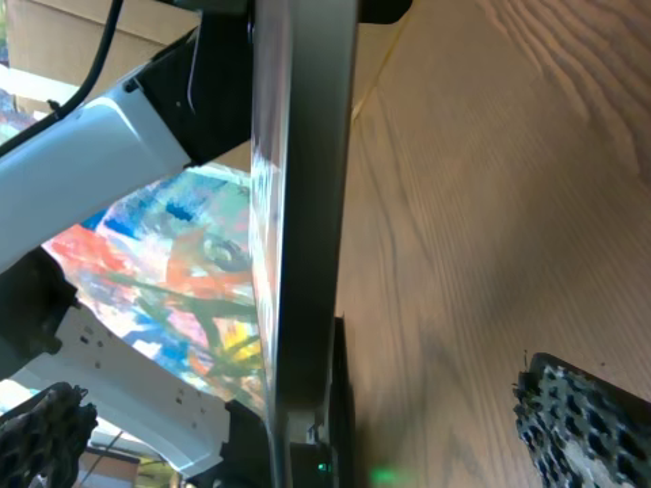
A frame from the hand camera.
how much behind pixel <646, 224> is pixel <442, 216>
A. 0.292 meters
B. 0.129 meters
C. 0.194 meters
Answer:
C.
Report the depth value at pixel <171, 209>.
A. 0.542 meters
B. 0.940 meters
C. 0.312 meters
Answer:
B.
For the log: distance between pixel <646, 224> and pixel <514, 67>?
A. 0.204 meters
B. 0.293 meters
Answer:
A.
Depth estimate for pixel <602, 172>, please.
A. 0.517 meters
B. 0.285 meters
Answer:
B.
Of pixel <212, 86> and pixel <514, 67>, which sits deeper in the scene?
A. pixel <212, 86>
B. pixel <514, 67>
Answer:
B.
